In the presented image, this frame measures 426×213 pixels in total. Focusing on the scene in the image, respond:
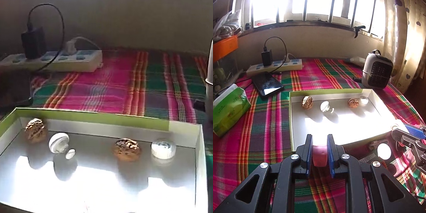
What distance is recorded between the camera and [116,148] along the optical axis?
0.24 m

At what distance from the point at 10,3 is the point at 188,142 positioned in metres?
0.61

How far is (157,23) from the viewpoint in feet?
1.84

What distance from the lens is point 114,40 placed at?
24.00 inches

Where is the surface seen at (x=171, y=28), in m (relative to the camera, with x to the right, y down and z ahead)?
(0.161, -0.203, 0.558)

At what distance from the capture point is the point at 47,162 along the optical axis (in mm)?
261

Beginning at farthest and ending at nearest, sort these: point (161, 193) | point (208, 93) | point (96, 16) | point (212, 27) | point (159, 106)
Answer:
1. point (96, 16)
2. point (212, 27)
3. point (159, 106)
4. point (208, 93)
5. point (161, 193)

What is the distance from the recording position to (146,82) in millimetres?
427

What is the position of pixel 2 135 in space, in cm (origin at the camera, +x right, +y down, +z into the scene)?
(-13.3, 3.3, 27.9)

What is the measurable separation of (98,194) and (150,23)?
0.47 metres

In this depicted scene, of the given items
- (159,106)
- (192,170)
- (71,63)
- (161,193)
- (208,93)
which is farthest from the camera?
(71,63)

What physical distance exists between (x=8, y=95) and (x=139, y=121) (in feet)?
0.85

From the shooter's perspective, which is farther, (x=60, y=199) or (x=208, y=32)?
(x=208, y=32)

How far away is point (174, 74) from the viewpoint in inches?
18.04

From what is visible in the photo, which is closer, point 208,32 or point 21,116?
point 21,116

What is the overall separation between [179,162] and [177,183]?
0.03m

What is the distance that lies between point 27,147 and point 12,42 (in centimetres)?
48.9

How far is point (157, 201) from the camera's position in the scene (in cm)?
20.5

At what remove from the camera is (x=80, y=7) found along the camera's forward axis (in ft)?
1.90

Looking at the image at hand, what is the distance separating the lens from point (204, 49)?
1.837 ft

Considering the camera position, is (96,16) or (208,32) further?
(96,16)

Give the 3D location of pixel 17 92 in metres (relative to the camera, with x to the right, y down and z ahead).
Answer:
(-0.162, -0.030, 0.409)

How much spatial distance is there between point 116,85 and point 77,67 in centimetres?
10.8
